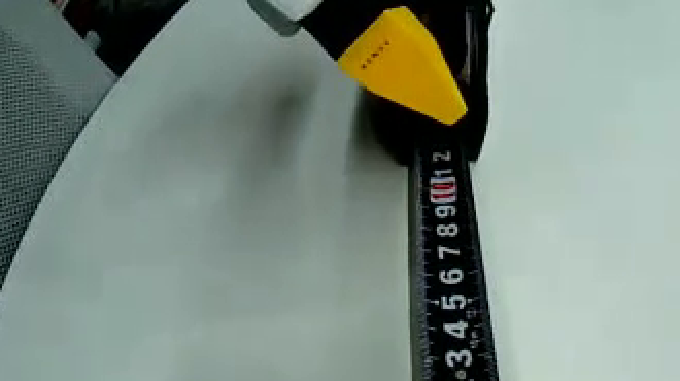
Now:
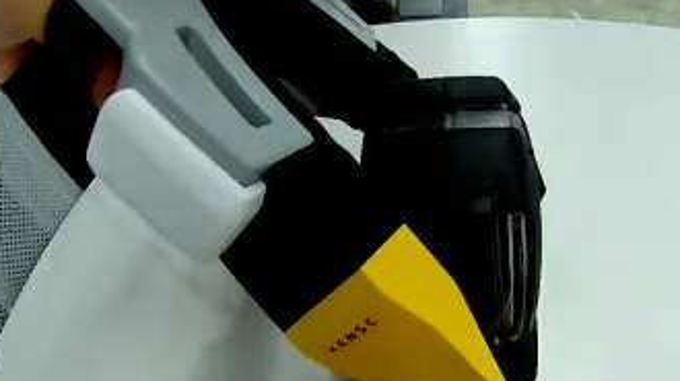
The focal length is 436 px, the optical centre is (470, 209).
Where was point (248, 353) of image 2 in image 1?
[297, 150]
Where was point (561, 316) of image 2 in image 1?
[526, 120]
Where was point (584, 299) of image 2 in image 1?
[543, 112]
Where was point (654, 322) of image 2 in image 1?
[594, 129]
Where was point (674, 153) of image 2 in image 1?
[622, 34]
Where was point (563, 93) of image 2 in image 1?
out of view
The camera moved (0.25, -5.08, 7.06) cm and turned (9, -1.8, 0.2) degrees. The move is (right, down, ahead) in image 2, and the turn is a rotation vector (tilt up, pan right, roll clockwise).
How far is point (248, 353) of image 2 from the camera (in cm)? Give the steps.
In image 1: (297, 150)
Lens distortion: too large to triangulate
Estimated depth ~ 14.3 cm
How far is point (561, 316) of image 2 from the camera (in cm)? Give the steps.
In image 1: (526, 120)
Lens distortion: small
Corrected for the turn = (526, 120) rotated by (-9, 1.8, -0.2) degrees = (539, 189)
Disparity in y = 189 - 316 = -127 px
Pixels from centre = 189 - 209 = -20 px
Depth = (focal length * move down - pixels from centre * move ahead) / disparity = (436 * (-5.08) - (-20) * 7.06) / (-127) = (-2214.88 - (-141.2)) / (-127) = -2073.68 / (-127) = 16.3 cm
